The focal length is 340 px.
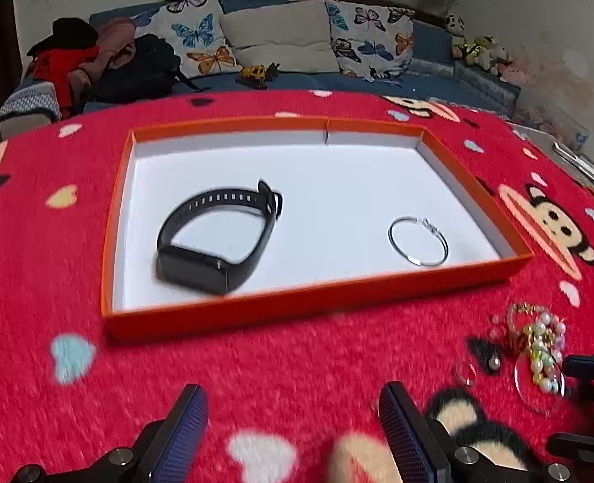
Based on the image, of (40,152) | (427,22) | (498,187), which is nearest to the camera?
(40,152)

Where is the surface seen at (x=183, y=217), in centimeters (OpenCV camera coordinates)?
(-7.6, -1.8, 22.2)

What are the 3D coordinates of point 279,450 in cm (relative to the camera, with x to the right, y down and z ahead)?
(-0.8, 9.7, 13.7)

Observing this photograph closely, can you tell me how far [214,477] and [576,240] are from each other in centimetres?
45.4

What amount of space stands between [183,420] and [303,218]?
18.0 cm

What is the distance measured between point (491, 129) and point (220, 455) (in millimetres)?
614

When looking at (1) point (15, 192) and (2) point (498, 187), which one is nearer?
(1) point (15, 192)

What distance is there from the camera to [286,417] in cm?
15.0

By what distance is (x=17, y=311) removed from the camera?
165 mm

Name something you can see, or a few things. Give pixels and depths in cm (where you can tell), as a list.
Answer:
- orange-rimmed white tray (308, 306): 18.5 cm
- thin silver bangle (418, 241)
- black wristband (217, 241): 22.3 cm

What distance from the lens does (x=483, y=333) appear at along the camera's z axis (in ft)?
0.675

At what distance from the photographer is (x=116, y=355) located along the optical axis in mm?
159

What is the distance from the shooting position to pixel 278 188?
0.888 ft

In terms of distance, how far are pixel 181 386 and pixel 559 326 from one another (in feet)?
0.922

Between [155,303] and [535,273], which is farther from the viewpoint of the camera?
[535,273]

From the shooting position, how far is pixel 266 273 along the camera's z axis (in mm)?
209

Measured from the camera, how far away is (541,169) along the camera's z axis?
443 mm

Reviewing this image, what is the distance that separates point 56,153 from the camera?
29.4 centimetres
